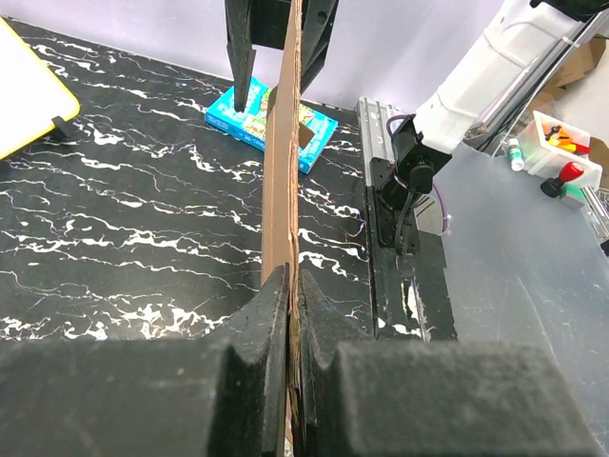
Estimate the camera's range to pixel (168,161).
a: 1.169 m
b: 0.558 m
b: 0.558 m
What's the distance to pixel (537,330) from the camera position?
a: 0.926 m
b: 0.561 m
b: 0.561 m
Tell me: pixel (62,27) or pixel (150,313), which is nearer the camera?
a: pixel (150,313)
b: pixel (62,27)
a: pixel (150,313)
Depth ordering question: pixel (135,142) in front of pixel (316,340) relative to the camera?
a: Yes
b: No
b: No
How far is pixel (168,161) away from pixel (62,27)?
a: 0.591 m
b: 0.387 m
b: 0.387 m
